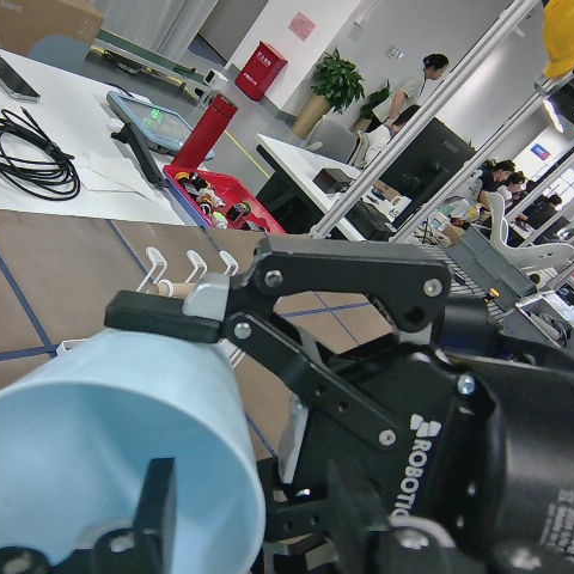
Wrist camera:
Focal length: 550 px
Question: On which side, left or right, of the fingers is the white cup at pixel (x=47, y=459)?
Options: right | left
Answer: left

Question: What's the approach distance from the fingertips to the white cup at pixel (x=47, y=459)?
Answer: 1.7 cm

